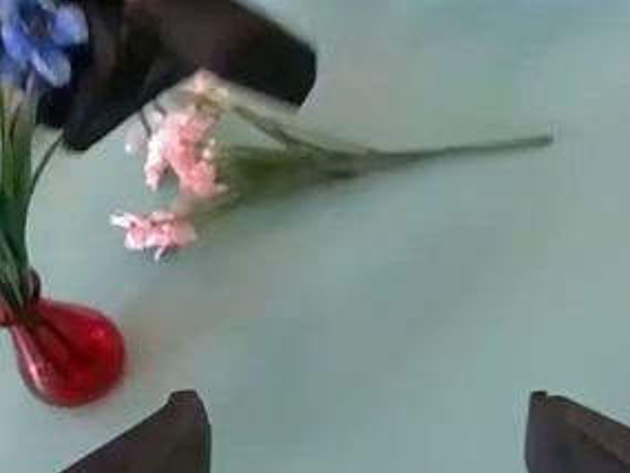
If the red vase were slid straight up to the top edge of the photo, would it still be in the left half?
yes
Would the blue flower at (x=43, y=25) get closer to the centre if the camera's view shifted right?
no
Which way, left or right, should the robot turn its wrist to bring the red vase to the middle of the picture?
left
